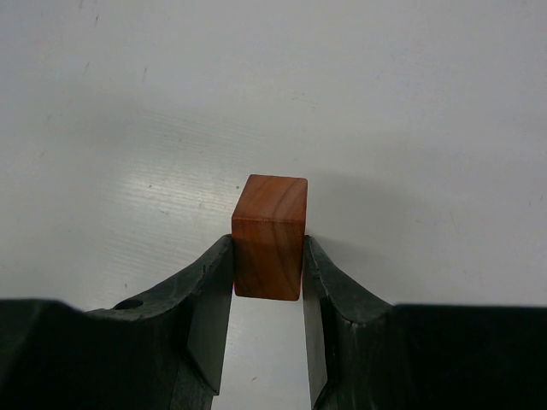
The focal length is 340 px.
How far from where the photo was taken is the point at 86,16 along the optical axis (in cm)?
36.9

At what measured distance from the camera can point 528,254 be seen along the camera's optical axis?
0.32m

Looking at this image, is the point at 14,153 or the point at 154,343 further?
the point at 14,153

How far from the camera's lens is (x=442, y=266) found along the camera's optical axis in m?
0.32

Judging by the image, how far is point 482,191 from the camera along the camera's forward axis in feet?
1.08

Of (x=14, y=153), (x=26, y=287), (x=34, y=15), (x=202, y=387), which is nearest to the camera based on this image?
(x=202, y=387)

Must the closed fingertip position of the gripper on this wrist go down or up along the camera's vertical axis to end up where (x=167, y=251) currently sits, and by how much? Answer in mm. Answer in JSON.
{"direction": "down", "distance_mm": 29}

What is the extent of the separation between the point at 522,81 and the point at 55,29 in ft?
1.67

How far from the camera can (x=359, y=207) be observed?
1.076 feet

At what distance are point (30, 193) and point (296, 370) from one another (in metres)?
0.31

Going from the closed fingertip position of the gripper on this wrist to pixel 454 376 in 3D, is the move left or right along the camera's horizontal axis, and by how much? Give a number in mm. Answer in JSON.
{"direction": "right", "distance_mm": 21}

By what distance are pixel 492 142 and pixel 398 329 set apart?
371mm

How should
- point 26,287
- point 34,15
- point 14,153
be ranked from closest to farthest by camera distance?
point 26,287 → point 14,153 → point 34,15

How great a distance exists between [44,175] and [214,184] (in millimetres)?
175

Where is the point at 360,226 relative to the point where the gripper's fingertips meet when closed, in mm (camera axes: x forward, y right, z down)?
(176, 83, 5)

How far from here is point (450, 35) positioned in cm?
35.9

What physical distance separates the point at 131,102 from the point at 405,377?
1.246 feet

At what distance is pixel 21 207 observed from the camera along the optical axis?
1.091 feet

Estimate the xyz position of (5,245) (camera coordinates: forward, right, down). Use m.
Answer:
(0.326, -0.271, 0.042)

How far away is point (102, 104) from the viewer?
0.35 metres

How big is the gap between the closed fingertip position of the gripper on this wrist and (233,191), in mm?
190

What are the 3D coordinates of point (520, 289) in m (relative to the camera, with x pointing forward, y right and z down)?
(0.312, 0.227, 0.081)

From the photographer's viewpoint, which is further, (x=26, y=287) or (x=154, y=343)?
(x=26, y=287)

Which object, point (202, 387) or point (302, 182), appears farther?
point (302, 182)

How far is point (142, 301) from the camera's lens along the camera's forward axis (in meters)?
0.08

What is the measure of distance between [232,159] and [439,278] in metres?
0.23

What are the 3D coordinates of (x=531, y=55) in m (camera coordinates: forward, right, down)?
(0.353, 0.267, -0.157)
